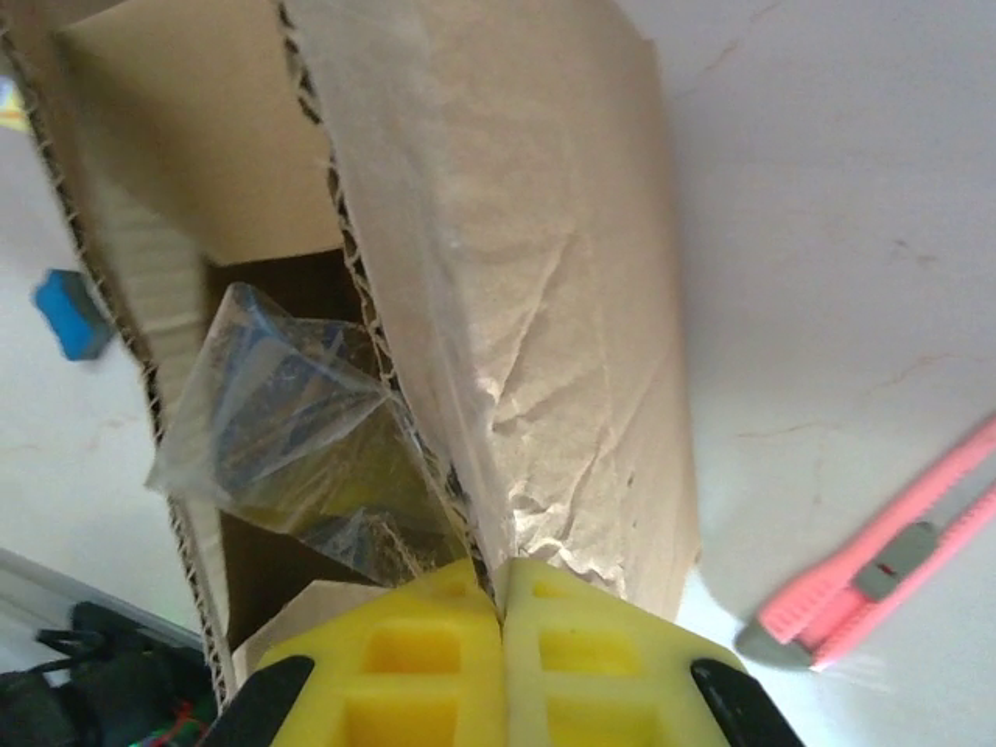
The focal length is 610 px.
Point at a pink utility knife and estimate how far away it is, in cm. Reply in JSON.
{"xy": [820, 615], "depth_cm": 27.3}
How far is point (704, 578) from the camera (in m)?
0.302
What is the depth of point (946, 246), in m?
0.255
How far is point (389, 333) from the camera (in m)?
0.068
